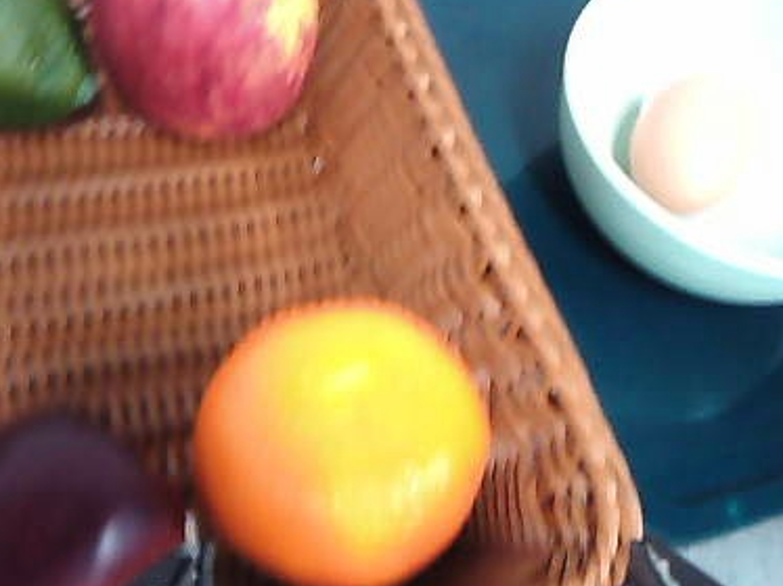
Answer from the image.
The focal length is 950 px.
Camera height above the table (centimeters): 28.4
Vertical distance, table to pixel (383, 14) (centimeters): 6.0
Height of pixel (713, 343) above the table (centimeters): 0.0
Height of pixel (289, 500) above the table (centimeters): 6.4
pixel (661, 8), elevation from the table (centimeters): 4.4
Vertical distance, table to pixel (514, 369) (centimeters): 5.3
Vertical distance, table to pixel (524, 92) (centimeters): 0.0
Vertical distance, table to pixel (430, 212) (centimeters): 4.8
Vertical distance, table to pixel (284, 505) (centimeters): 6.3
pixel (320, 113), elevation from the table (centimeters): 1.9
